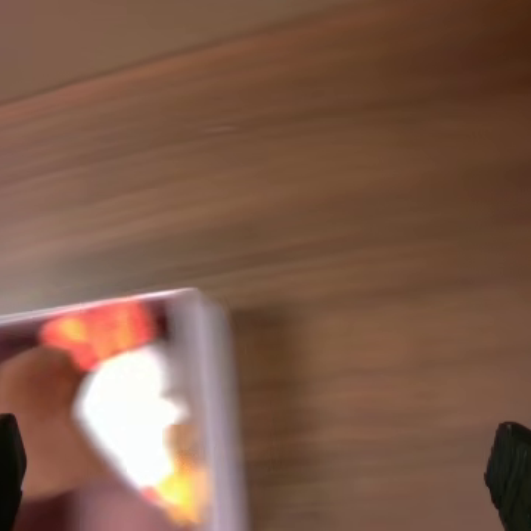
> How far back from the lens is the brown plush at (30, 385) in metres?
~0.329 m
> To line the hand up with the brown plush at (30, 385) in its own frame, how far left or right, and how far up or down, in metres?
left 0.163 m, down 0.142 m
